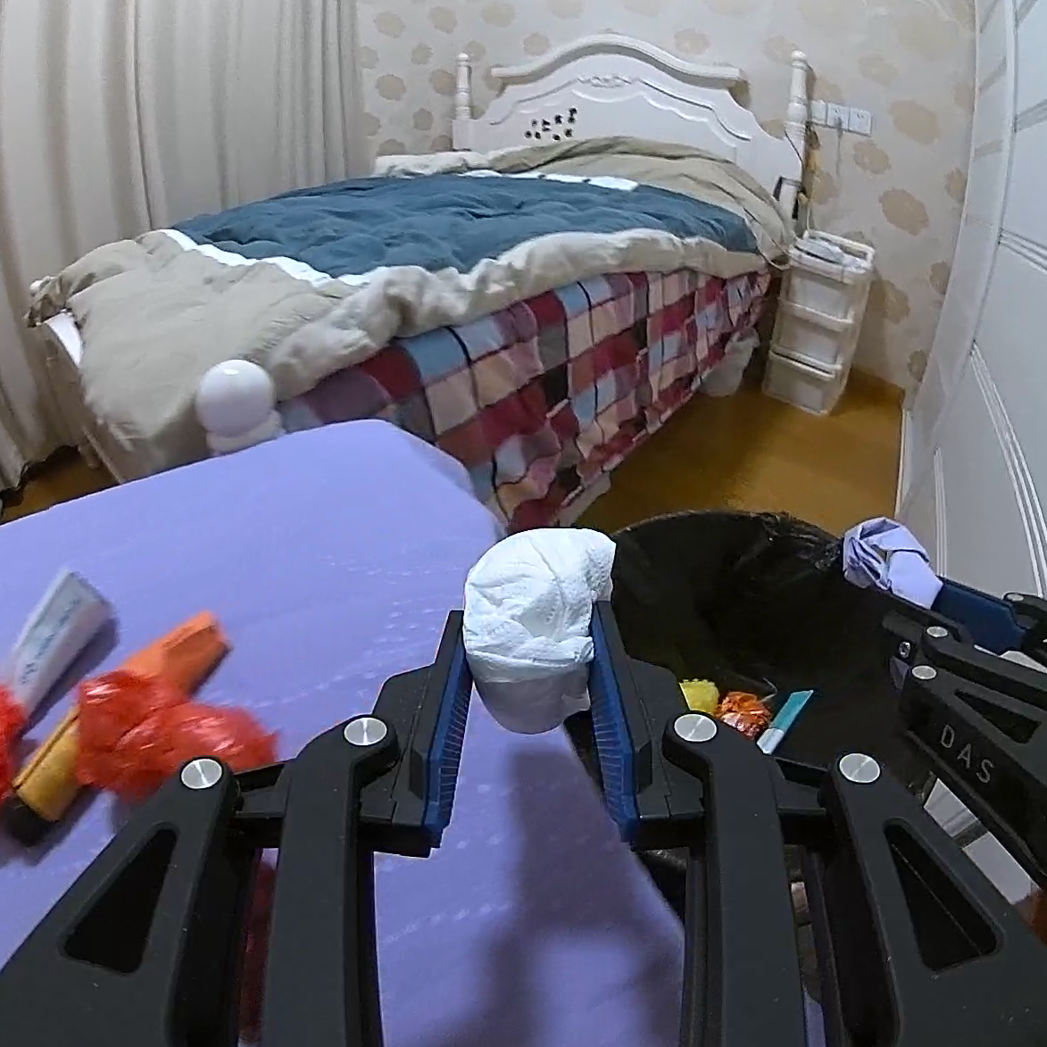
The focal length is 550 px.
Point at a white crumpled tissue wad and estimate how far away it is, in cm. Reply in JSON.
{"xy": [535, 619], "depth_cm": 10.9}
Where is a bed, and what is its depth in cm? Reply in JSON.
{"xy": [432, 249], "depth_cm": 56.4}
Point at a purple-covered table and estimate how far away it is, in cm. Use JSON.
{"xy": [209, 535], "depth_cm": 26.2}
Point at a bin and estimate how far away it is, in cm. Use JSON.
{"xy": [744, 570], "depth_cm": 39.7}
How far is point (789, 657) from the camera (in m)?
0.394
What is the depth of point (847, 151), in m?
1.400
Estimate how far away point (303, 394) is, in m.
0.430
